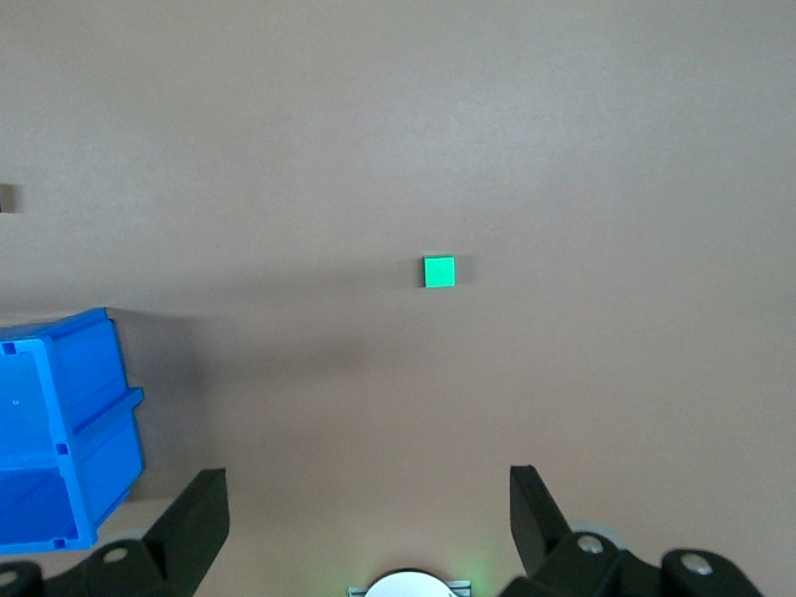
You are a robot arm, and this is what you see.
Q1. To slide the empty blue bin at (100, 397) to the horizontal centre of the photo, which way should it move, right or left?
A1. right

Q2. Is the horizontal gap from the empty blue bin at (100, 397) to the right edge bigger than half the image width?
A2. yes

